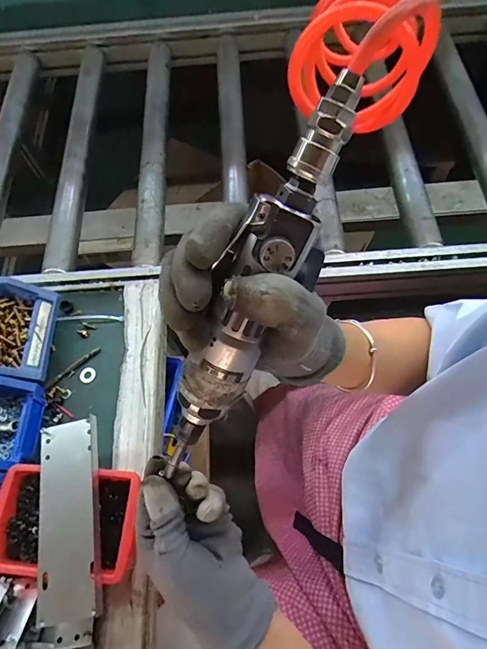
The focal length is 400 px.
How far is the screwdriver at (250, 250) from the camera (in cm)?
22.5
